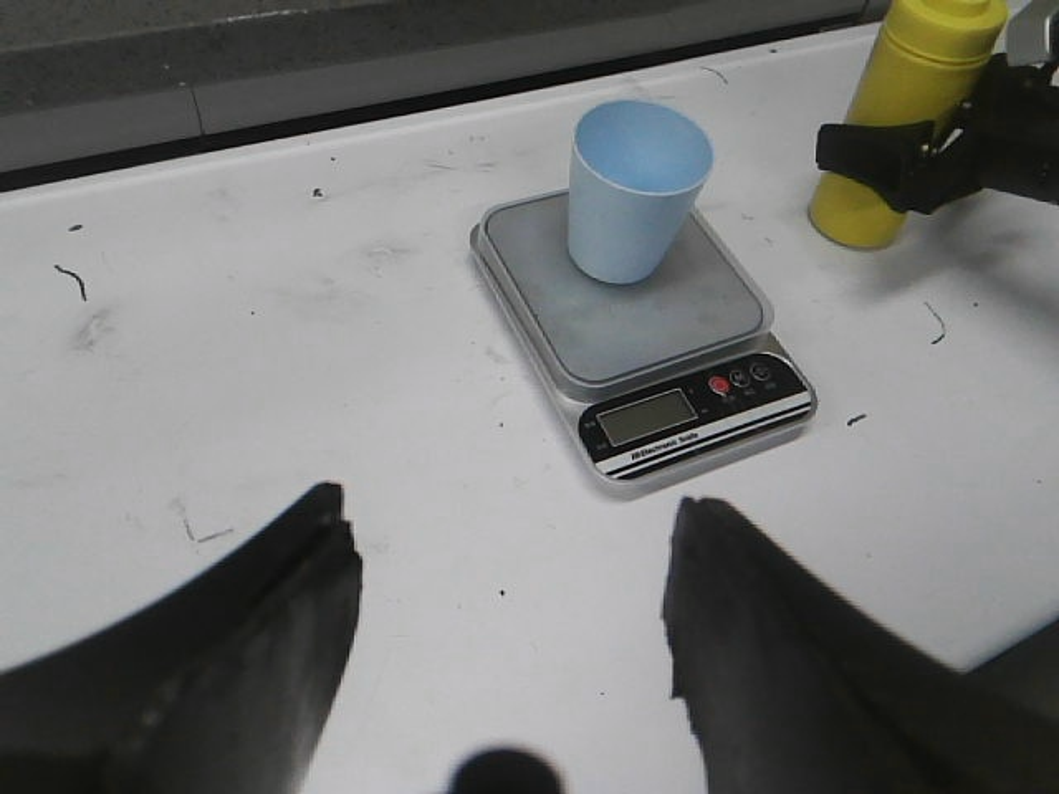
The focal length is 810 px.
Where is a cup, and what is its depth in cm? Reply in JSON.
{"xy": [641, 157], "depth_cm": 45.7}
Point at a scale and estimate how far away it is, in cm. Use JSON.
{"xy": [670, 381], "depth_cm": 46.1}
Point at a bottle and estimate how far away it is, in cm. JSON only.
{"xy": [932, 50], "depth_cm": 44.5}
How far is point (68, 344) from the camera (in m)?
0.454
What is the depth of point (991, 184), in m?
0.461
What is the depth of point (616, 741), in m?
0.367
